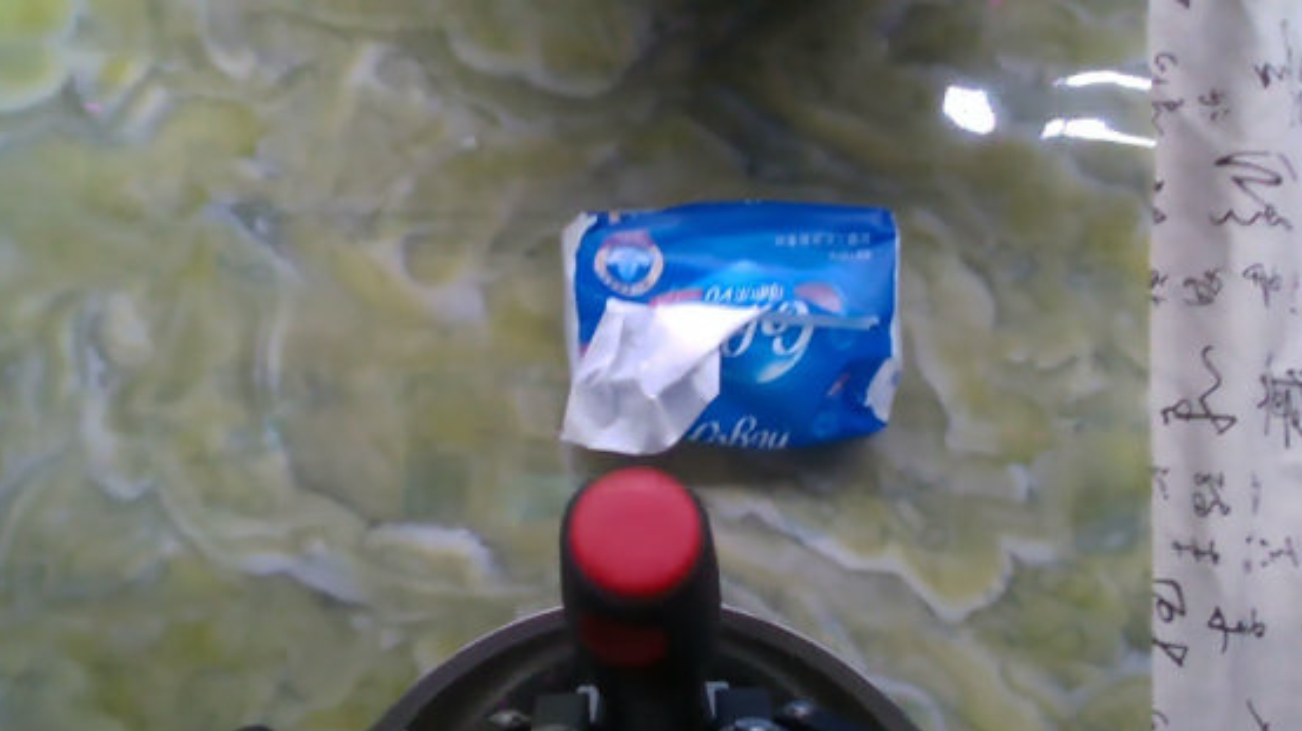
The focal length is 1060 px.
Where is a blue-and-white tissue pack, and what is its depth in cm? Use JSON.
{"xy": [734, 294], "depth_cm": 45.5}
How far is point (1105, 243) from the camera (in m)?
0.501
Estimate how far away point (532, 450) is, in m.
0.491
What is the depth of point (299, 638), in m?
0.484
